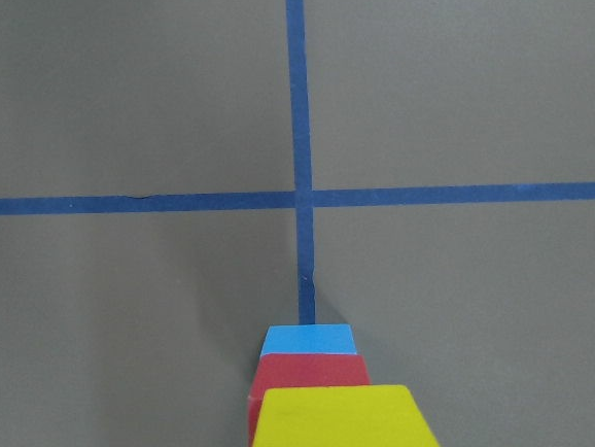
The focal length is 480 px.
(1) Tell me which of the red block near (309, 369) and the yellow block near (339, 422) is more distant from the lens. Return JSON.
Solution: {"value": "red block"}
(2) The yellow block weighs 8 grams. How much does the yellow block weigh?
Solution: The yellow block weighs 8 grams.
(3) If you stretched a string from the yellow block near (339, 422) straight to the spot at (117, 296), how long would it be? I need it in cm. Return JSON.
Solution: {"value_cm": 18.7}
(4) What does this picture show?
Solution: It shows blue, red and yellow blocks on a grey surface with crossing blue lines.
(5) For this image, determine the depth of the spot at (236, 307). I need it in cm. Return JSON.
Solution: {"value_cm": 28.6}
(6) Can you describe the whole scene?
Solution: A plain grey surface is divided by two dark blue lines that cross near the middle. At the bottom of the view, a blue, a red and a yellow block appear one in front of another, with the yellow one partly cut off by the edge. Soft shadows fall on the surface around them.
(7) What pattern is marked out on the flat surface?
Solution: Dark blue lines cross each other to form a plus shape.
